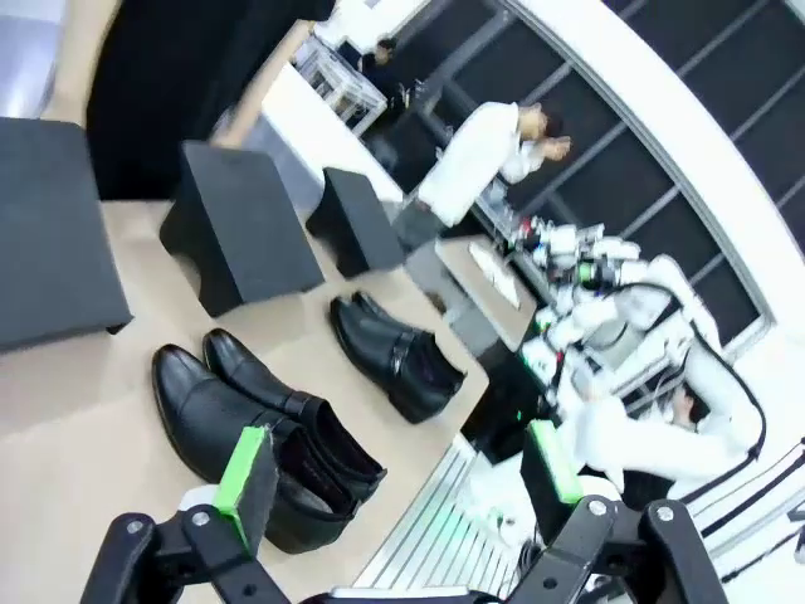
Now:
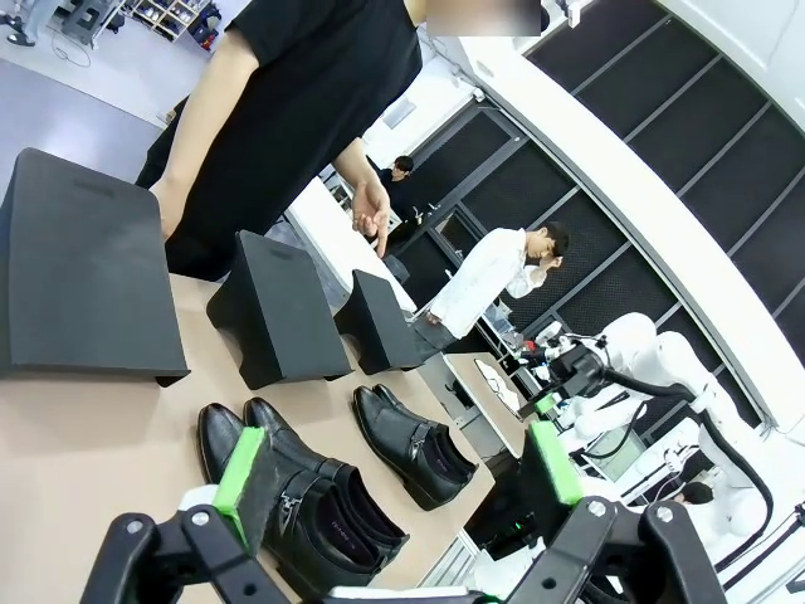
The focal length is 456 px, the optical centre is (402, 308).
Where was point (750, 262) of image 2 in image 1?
[754, 148]
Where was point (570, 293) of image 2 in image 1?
[565, 175]
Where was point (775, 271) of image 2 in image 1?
[776, 164]
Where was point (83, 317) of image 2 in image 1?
[7, 286]
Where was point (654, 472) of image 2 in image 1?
[654, 363]
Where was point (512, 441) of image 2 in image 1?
[508, 331]
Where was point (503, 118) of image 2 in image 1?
out of view
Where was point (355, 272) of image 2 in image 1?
[326, 170]
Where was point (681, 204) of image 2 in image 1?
[681, 83]
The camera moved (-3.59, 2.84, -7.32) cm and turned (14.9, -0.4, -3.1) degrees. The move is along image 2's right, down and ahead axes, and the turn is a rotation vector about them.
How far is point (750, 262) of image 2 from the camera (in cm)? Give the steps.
Match in image 1: (754, 148)
Lens distortion: too large to triangulate
Depth by eye ≈ 312.5 cm
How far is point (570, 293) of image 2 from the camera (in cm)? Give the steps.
Match in image 1: (565, 175)
Lens distortion: too large to triangulate
Depth by eye ≈ 415.8 cm
